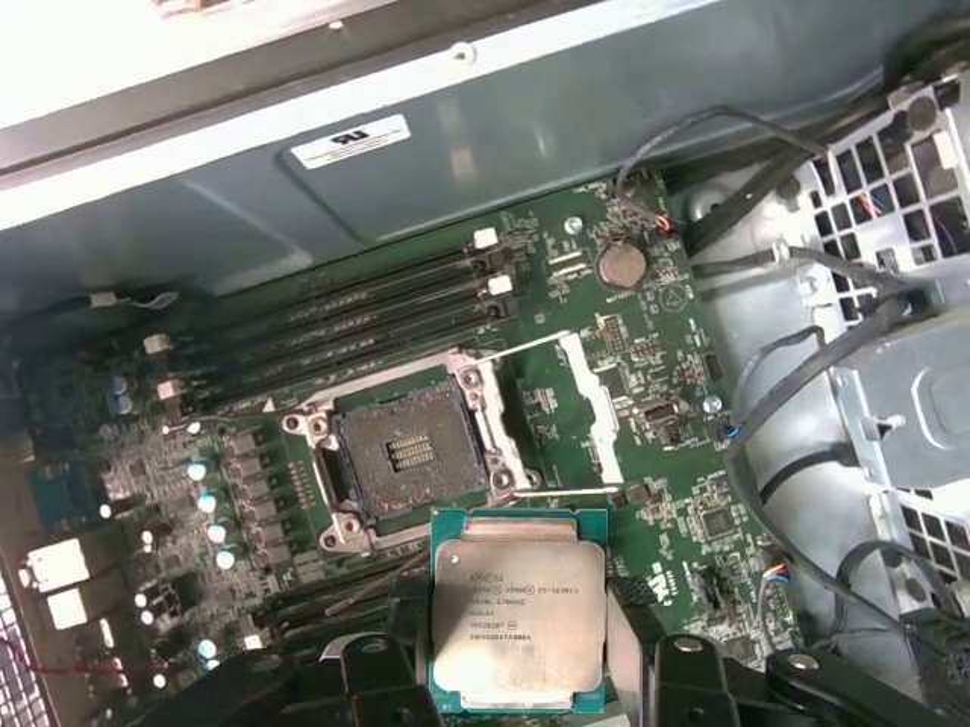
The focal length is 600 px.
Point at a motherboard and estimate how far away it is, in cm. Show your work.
Pixel: (267, 438)
Edges: (119, 582), (728, 409)
Size in the image = sqrt((728 - 119)^2 + (582 - 409)^2) = 633 px
True size: about 28.7 cm
Depth = focal length * true size / size in the image = 600 * 28.7 / 633 = 27.2 cm
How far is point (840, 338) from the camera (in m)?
0.198
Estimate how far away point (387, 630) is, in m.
0.123
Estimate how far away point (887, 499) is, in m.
0.282
